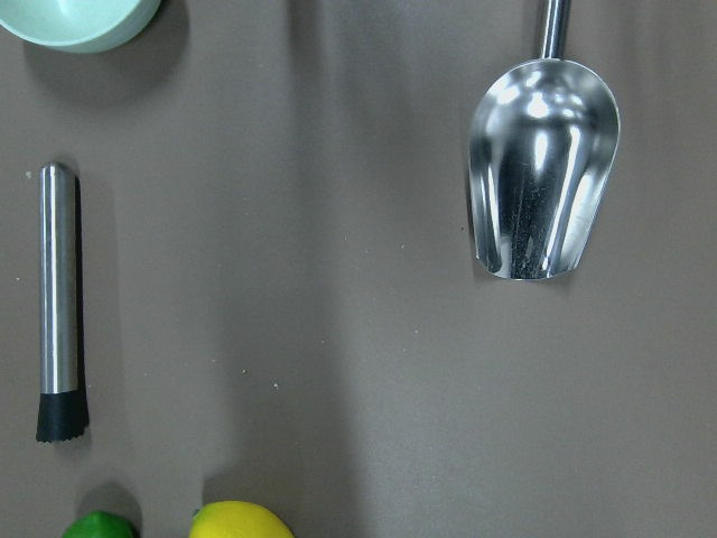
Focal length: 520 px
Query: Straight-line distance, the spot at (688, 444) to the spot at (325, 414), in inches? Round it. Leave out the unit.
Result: 10
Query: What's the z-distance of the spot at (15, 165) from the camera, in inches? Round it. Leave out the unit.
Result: 16
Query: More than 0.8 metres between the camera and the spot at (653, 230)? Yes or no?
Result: No.
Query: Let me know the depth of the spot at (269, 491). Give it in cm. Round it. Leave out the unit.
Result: 39
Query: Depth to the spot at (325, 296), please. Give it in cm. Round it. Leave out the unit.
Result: 39
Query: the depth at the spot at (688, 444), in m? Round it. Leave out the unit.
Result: 0.37
